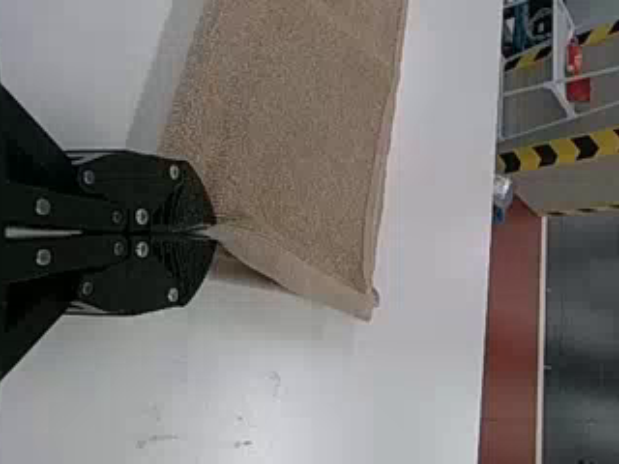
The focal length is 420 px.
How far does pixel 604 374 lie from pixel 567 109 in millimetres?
3021

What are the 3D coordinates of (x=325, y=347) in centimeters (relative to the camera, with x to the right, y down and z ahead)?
(1.1, 7.5, 27.6)

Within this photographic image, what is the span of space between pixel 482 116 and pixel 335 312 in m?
0.319

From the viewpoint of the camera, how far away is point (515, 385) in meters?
2.303

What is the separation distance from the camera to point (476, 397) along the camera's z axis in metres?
0.396

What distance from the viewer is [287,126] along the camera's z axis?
10.36 inches

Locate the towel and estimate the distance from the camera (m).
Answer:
(289, 126), 0.264 m

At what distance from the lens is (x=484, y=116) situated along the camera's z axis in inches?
18.48

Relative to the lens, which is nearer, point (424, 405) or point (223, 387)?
point (223, 387)

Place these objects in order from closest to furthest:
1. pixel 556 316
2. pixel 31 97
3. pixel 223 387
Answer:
1. pixel 31 97
2. pixel 223 387
3. pixel 556 316

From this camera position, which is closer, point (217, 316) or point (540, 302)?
point (217, 316)

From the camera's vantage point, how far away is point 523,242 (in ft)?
8.364

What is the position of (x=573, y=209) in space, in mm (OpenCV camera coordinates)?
(1703, -144, 2530)

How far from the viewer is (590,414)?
3246 millimetres

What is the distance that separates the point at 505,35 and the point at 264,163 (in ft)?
9.253

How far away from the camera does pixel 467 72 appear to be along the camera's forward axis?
1.489 feet

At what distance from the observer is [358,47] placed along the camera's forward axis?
316mm

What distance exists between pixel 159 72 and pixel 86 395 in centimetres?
15.5
